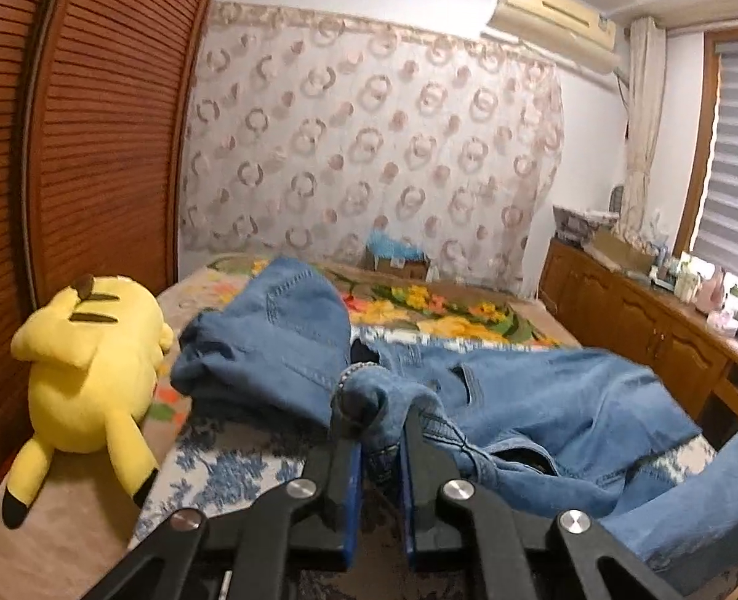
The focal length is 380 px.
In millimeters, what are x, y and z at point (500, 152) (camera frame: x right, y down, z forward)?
(782, -897, 2060)

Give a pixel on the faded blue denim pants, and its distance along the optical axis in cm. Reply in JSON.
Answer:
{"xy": [542, 401], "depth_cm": 39.3}

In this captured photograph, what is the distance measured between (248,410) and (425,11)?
7.646ft

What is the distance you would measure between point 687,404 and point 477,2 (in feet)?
7.87

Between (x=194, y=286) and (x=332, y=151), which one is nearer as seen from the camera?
(x=194, y=286)

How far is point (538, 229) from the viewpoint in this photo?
2285mm

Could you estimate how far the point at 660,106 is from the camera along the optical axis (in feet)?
5.21

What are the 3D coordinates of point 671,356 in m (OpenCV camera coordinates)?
(1.276, 0.225, 1.207)

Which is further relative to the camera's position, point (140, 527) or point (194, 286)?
point (194, 286)

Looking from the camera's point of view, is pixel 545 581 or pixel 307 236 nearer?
pixel 545 581

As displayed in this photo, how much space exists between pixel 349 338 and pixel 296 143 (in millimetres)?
1839

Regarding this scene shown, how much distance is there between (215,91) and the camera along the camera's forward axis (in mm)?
1825

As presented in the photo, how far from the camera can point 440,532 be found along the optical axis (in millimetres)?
64

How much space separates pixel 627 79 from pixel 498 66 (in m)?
0.98

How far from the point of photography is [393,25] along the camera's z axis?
69.17 inches

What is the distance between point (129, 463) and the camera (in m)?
0.37

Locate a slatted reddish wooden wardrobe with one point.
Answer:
(50, 155)

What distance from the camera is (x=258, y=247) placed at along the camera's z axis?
2.21m

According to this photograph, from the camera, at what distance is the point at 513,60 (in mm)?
1841
